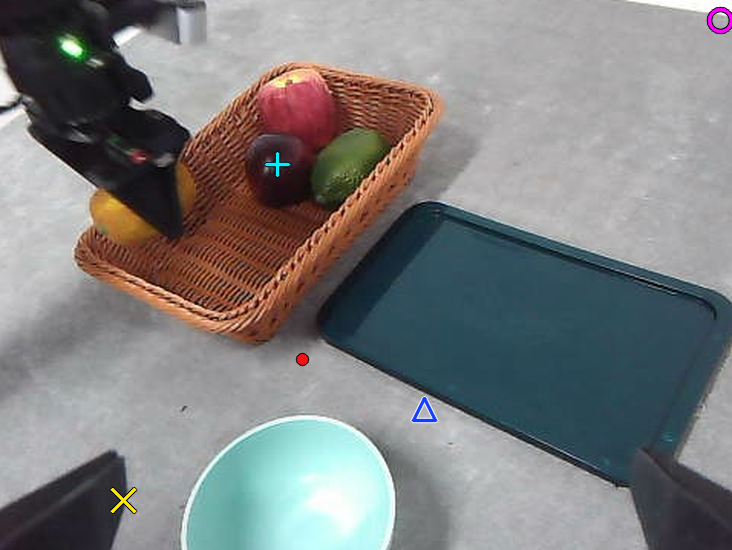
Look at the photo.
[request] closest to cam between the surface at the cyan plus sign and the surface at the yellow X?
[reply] The surface at the yellow X
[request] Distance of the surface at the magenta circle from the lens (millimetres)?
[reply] About 698 mm
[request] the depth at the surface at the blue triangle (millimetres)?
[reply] About 465 mm
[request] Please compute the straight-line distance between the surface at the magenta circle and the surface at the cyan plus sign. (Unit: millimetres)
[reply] About 472 mm
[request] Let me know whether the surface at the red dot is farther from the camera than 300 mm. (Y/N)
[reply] Y
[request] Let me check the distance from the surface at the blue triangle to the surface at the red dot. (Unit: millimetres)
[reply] About 105 mm
